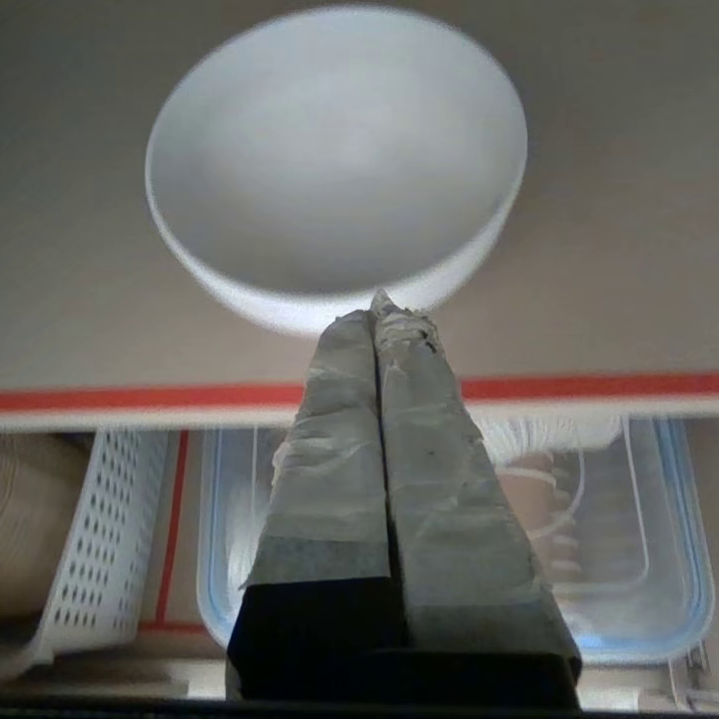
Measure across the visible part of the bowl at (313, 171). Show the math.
Physical span ≈ 12.1 cm
Edges: (151, 208), (526, 124)
Span in pixels = sqrt((526 - 151)^2 + (208 - 124)^2) = 384 px
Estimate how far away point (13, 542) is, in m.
0.424
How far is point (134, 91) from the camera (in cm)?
30.6
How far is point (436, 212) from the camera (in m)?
0.237
